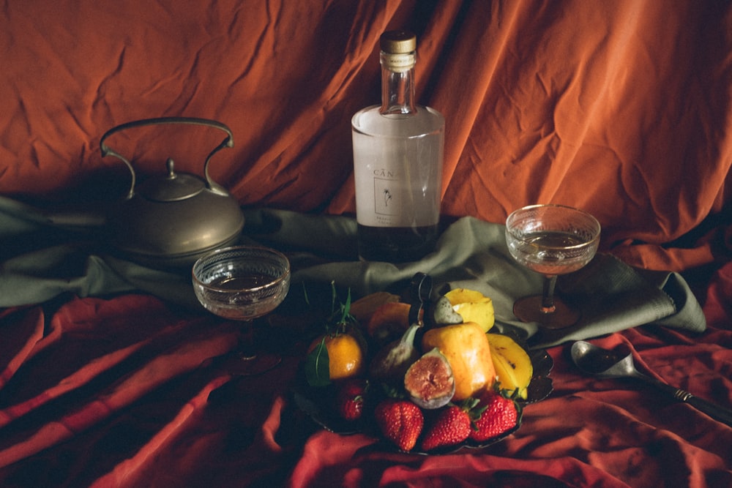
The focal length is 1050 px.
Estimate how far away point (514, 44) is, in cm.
108.5
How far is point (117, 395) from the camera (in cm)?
96.4
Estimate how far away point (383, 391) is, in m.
0.91
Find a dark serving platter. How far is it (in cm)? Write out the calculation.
Position in the image: (367, 424)
Opposite edges: (305, 413), (551, 391)
Size in the image = √((551 − 305)² + (413 − 391)²) = 247 px
Real size ≈ 22.1 cm
Distance = focal length × real size / size in the image = 1050 × 22.1 / 247 = 93.9 cm
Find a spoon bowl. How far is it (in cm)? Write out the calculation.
Position in the image: (602, 361)
Opposite edges: (571, 352), (640, 373)
Size in the image = √((640 − 571)² + (373 − 352)²) = 72 px
Real size ≈ 6.9 cm
Distance = focal length × real size / size in the image = 1050 × 6.9 / 72 = 100.6 cm
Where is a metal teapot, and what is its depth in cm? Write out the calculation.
Position in the image: (173, 208)
Opposite edges: (137, 260), (227, 127)
Size in the image = √((227 − 137)² + (260 − 127)²) = 161 px
Real size ≈ 16.5 cm
Distance = focal length × real size / size in the image = 1050 × 16.5 / 161 = 107.6 cm
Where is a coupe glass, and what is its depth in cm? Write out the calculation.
Position in the image: (243, 295)
Opposite edges: (236, 246), (255, 373)
Size in the image = √((255 − 236)² + (373 − 246)²) = 128 px
Real size ≈ 12.5 cm
Distance = focal length × real size / size in the image = 1050 × 12.5 / 128 = 102.5 cm
